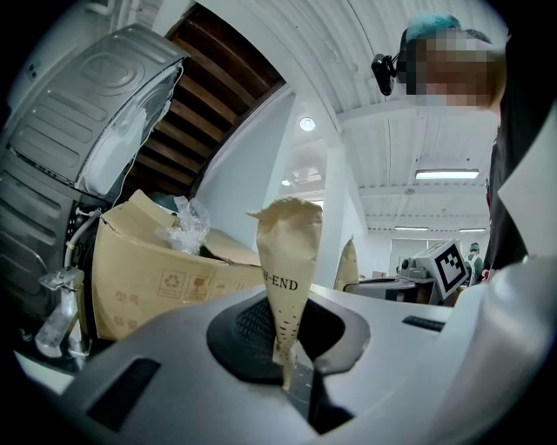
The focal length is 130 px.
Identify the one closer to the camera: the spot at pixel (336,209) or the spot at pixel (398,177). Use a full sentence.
Of the spot at pixel (336,209) and the spot at pixel (398,177), the lower depth value goes to the spot at pixel (336,209).

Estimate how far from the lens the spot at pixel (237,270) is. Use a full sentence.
The scene depth at the spot at pixel (237,270) is 33.7 cm.

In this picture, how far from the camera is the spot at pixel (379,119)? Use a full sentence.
The distance between the lens and the spot at pixel (379,119) is 108.0 cm.

